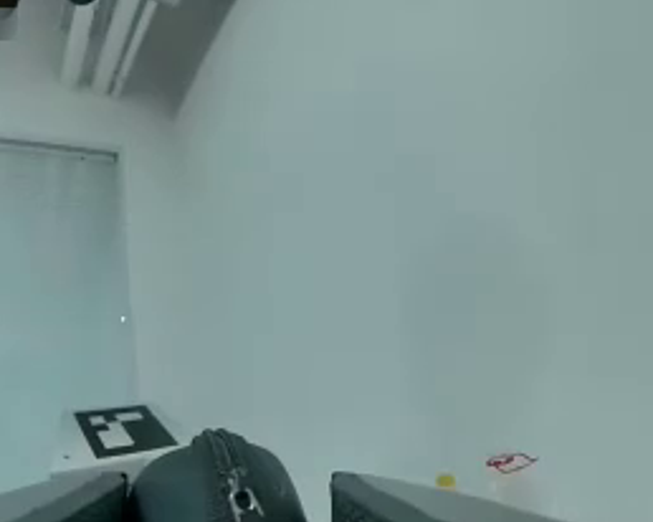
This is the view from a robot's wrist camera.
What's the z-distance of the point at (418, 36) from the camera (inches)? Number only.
30.3
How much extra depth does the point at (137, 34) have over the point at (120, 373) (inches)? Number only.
8.3
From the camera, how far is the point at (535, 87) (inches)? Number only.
23.6
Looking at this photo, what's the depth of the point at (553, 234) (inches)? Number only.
22.7
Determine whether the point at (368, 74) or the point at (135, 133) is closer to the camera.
point at (368, 74)
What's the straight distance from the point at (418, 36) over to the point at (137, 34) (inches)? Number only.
54.2
